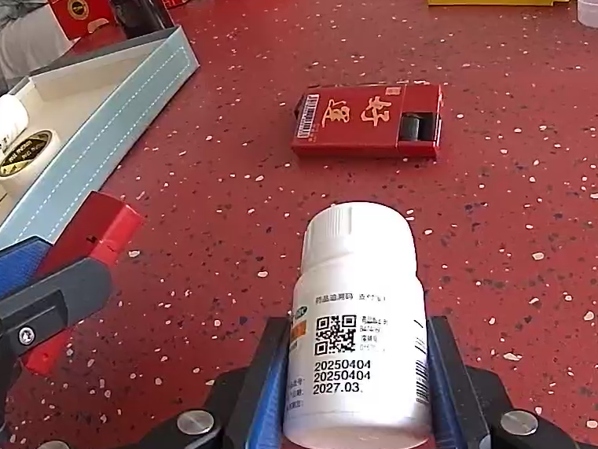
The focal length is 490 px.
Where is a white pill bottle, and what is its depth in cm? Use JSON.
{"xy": [357, 337], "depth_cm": 9.7}
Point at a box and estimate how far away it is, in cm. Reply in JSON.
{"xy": [102, 231], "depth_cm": 14.7}
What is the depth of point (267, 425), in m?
0.083
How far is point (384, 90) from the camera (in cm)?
21.7
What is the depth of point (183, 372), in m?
0.155
